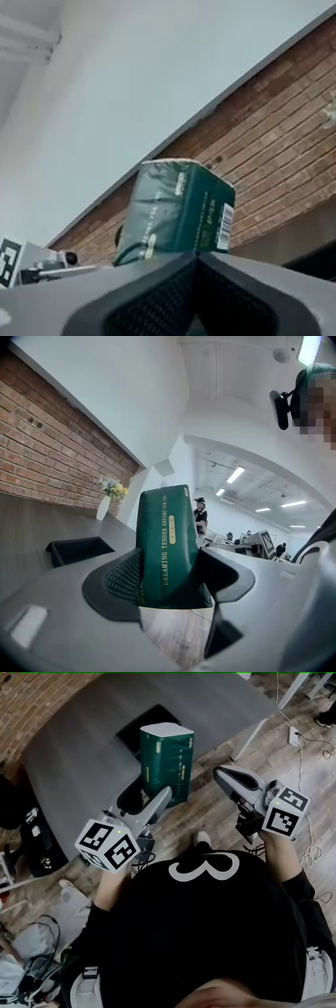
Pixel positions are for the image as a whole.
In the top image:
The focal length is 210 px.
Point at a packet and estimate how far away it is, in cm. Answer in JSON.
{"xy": [185, 205], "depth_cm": 15.8}
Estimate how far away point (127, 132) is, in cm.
115.9
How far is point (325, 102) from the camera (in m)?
0.861
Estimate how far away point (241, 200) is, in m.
1.050
